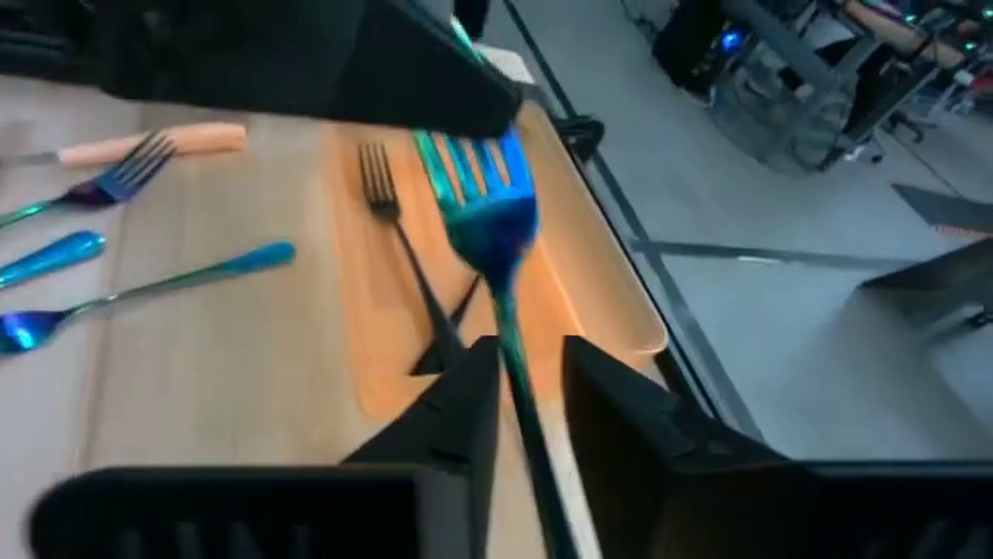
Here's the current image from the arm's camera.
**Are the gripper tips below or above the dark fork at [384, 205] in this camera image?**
Below.

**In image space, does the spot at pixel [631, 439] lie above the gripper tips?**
No.

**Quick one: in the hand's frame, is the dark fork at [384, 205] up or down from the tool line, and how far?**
Down 28 mm.

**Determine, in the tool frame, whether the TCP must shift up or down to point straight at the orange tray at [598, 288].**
Down.

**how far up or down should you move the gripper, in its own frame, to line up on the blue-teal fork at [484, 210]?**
Up 27 mm.

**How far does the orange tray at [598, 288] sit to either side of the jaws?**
Right 66 mm.

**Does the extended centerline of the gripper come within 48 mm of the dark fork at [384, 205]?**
No.

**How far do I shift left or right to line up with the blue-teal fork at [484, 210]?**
Left 13 mm.

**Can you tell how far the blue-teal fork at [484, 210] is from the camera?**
128 mm.

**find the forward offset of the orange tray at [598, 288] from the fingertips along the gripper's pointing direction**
258 mm.

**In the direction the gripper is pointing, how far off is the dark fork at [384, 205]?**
286 mm.

